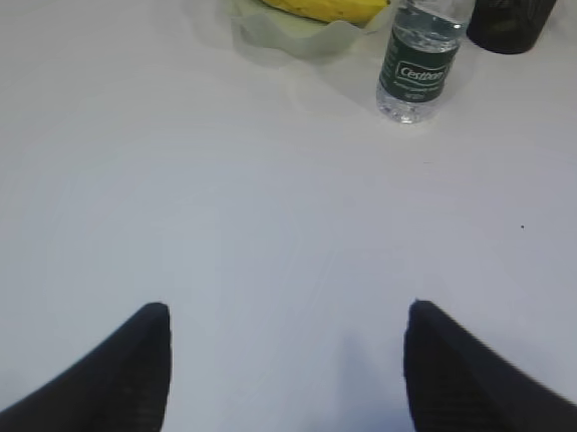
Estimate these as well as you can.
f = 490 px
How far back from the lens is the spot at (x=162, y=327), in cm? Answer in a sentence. The depth is 10.8 cm.
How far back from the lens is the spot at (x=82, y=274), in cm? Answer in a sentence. The depth is 36.6 cm.
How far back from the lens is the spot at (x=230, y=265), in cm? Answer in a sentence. The depth is 37.7 cm.
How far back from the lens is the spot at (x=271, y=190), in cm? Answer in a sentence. The depth is 41.9 cm.
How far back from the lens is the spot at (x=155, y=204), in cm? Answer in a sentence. The depth is 40.5 cm.
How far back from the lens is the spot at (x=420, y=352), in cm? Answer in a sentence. The depth is 10.9 cm.
